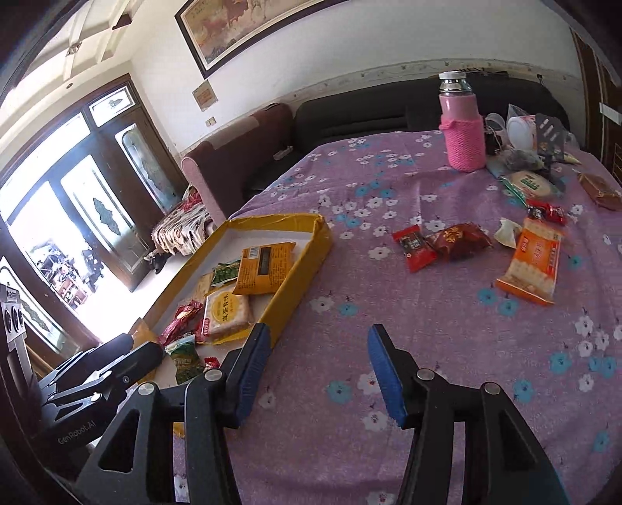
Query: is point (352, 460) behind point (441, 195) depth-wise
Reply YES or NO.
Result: NO.
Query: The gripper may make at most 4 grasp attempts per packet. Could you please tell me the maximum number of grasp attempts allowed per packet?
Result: The maximum is 4 grasp attempts per packet.
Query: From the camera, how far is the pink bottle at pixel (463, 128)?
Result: 30 centimeters.
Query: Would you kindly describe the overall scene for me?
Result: This is an indoor room with a table in the foreground, where packaged snacks are partly gathered in a shallow box and partly scattered on the cloth. Behind the table are a dark sofa and a pale wall with framed art, while bright light comes through the doors on the left. Black gripper parts reach into the view from the bottom.
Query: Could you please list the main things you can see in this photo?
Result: I can see a pink bottle, assorted snack packets, a yellow-edged box, a purple floral tablecloth, a dark sofa, a framed picture, glass-paned doors and black gripper parts with blue tips.
